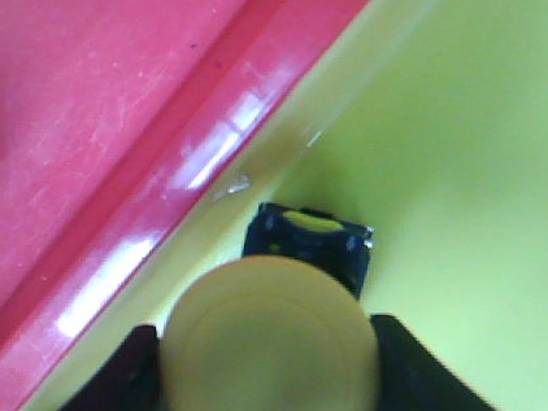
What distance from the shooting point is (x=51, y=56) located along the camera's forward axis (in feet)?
0.559

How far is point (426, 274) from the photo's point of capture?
0.172m

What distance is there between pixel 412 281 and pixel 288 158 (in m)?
0.047

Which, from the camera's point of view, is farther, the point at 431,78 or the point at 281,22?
the point at 431,78

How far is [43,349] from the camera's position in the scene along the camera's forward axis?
6.19 inches

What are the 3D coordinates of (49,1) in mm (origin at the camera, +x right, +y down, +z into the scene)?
(-59, -54, 167)

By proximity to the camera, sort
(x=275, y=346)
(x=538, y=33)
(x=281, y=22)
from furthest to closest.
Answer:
(x=538, y=33)
(x=281, y=22)
(x=275, y=346)

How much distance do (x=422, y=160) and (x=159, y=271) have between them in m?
0.078

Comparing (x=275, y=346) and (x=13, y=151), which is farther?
(x=13, y=151)

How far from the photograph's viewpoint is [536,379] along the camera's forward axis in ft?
0.573

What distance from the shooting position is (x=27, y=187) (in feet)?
0.586

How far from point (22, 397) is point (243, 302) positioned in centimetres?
8.7

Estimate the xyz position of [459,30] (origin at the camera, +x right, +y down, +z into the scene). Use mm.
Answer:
(46, -44, 159)

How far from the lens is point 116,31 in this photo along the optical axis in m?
0.167

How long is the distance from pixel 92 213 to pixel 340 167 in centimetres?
6.6

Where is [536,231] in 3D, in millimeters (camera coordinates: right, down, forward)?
(68, 7, 167)

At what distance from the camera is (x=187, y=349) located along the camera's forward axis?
0.104m

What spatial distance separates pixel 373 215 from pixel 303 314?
0.238ft

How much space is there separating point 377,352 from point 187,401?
0.104 ft

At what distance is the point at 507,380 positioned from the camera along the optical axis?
0.176 meters

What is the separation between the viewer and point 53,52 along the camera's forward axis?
17.0 centimetres

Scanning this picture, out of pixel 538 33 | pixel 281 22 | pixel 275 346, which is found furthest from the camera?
pixel 538 33

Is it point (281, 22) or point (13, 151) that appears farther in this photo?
point (13, 151)
